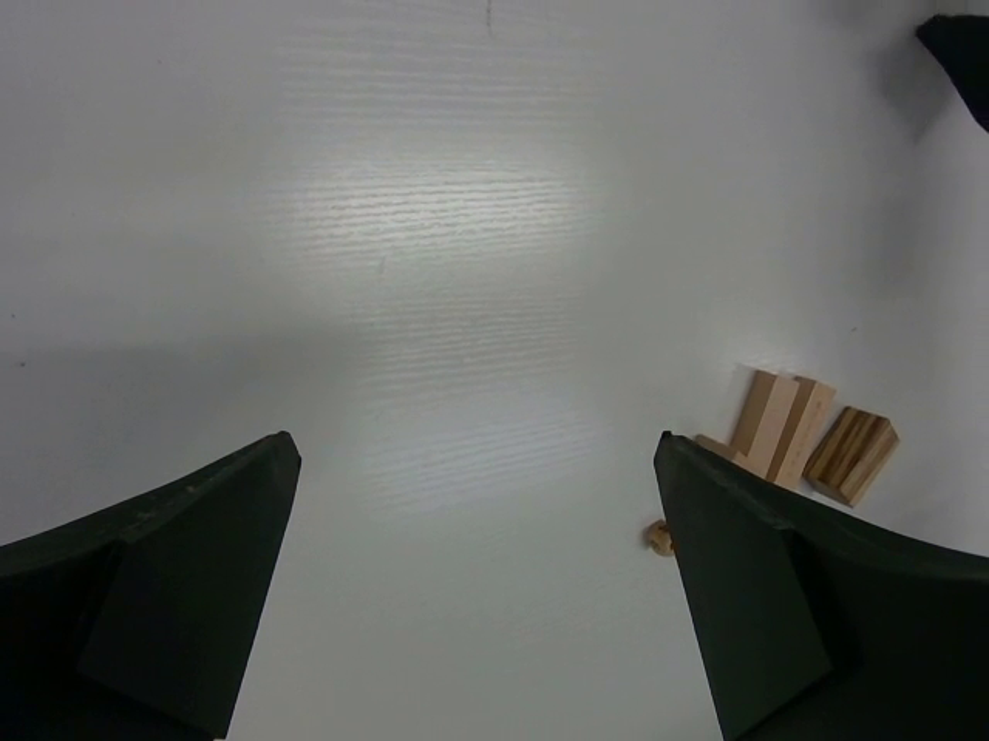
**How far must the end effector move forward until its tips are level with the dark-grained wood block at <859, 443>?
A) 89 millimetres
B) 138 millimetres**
B

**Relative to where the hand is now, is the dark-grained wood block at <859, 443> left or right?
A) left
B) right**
B

